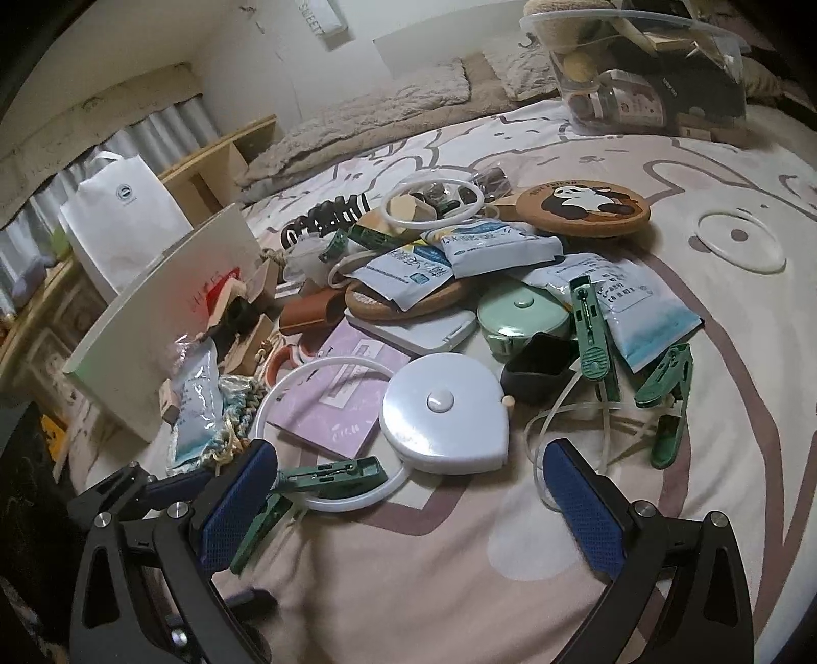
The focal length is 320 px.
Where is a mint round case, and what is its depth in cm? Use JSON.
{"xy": [520, 311], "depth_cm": 14.4}
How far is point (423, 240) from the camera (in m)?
0.218
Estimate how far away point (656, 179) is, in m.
0.198
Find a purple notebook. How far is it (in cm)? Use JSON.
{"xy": [336, 393], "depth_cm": 16.4}
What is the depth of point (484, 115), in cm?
62.2
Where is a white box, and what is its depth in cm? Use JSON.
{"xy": [169, 317], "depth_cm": 26.6}
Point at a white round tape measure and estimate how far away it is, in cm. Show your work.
Pixel: (444, 414)
Endpoints: (380, 413), (507, 413)
Apparent size = 507 − 380 = 127 px
Physical size ≈ 5.0 cm
Distance from the camera = focal length × physical size / apparent size = 320 × 5.0 / 127 = 12.6 cm
